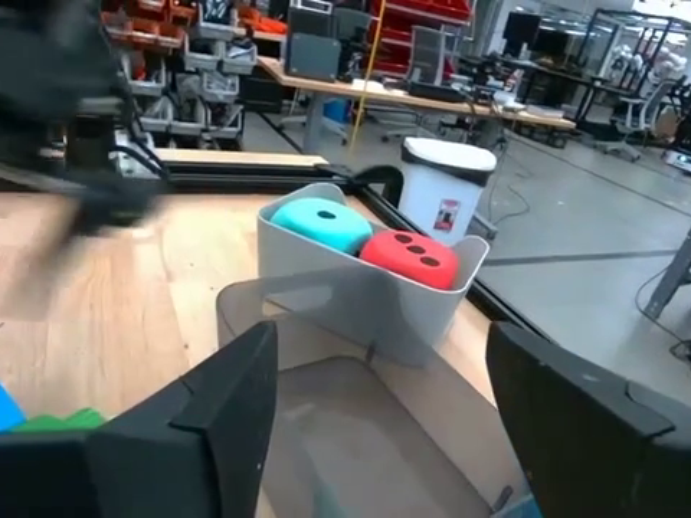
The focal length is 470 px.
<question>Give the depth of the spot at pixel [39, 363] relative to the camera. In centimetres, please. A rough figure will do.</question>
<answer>32 centimetres</answer>
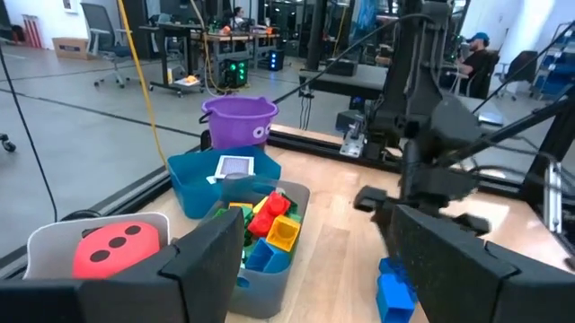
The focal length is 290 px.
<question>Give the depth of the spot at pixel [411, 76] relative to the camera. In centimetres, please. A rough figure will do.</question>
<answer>48 centimetres</answer>
